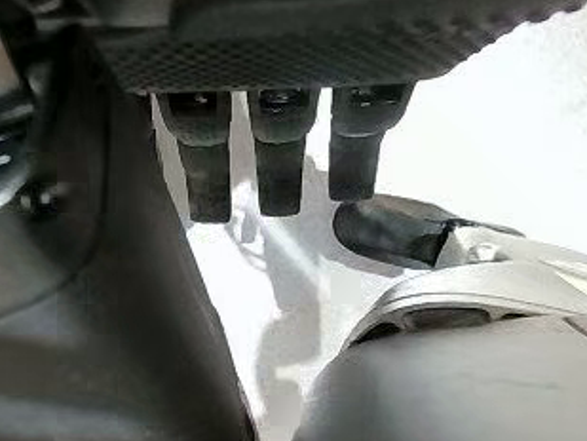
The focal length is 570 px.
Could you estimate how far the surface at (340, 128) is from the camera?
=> Approx. 0.160 meters
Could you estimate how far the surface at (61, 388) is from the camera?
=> Approx. 0.053 meters
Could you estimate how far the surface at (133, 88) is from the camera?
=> Approx. 0.078 meters
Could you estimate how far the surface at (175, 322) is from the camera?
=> Approx. 0.058 meters
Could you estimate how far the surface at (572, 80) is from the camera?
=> Approx. 0.741 meters
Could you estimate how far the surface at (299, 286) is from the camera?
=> Approx. 0.613 meters
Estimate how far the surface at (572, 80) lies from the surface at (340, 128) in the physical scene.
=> Approx. 0.670 meters
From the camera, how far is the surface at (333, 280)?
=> Approx. 0.612 meters
